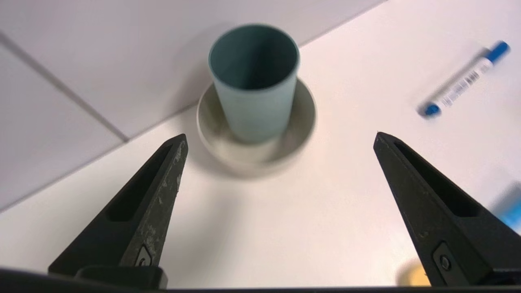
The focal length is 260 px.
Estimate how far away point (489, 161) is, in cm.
28.0
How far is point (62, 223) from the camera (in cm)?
27.8
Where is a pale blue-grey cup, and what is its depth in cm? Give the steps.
Position in the image: (254, 58)
Endpoints: (244, 25), (275, 136)
Apparent span = sqrt((275 - 244)^2 + (136 - 25)^2) = 115 px
Physical span ≈ 11.6 cm
Distance = focal length * physical span / apparent span = 260 * 11.6 / 115 = 26.2 cm
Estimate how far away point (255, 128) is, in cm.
27.0
